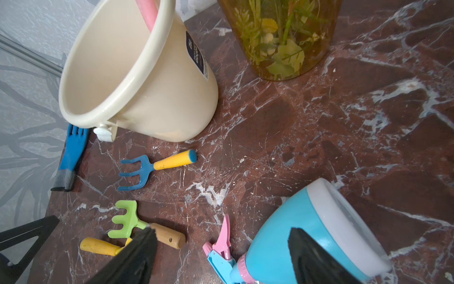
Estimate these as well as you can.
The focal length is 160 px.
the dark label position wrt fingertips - left 36 mm; up 84 mm; forward 208 mm
